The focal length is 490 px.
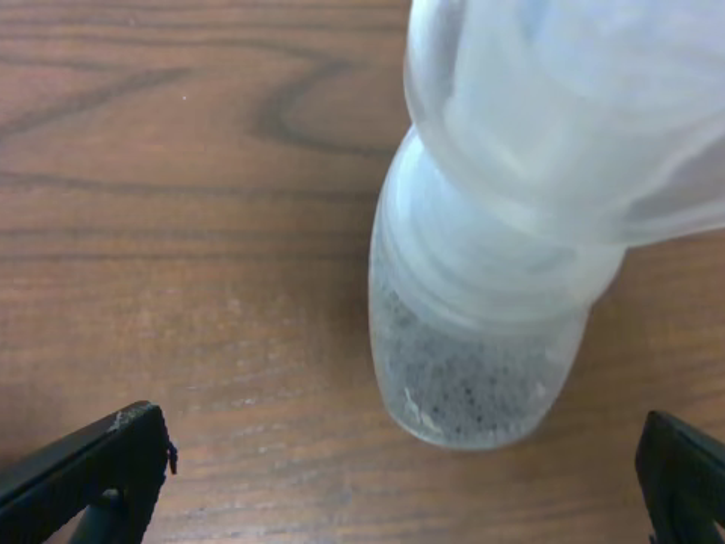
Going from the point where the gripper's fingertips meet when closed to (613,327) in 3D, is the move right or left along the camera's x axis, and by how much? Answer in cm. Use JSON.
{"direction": "right", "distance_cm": 9.7}

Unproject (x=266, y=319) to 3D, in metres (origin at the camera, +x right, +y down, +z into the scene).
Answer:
(-0.038, 0.019, 0.201)

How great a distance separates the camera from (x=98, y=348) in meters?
0.201

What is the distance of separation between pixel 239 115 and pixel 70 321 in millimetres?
112

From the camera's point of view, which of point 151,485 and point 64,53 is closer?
point 151,485

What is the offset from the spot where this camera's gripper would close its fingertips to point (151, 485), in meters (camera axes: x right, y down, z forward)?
(-0.047, 0.007, 0.002)

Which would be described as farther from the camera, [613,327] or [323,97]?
[323,97]

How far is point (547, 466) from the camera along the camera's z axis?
18.2 cm

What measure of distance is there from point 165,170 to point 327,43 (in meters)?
0.095

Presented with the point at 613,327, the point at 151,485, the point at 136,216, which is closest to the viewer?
the point at 151,485

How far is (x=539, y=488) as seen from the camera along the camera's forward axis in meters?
0.180

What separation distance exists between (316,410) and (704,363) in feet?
0.516

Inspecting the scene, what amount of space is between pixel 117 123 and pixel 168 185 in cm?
4.0

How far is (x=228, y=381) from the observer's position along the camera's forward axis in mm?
196

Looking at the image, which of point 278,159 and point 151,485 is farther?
point 278,159

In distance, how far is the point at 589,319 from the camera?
19.5 centimetres

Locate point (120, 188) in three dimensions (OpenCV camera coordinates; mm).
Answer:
(-105, -36, 219)

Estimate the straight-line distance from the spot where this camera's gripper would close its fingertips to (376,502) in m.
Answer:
0.101

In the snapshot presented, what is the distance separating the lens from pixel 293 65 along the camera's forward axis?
0.230 metres

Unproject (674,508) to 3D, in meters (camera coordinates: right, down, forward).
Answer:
(0.053, 0.040, 0.080)

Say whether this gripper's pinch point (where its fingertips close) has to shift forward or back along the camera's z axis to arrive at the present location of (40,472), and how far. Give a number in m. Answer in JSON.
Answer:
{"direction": "back", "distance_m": 0.020}

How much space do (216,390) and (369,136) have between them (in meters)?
0.125

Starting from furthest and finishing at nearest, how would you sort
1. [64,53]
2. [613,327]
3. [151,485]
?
[64,53]
[613,327]
[151,485]

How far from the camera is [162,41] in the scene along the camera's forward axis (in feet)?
0.776

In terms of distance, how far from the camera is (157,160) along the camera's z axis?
221mm

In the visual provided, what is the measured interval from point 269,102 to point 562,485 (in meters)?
0.203

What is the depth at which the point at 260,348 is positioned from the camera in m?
0.199
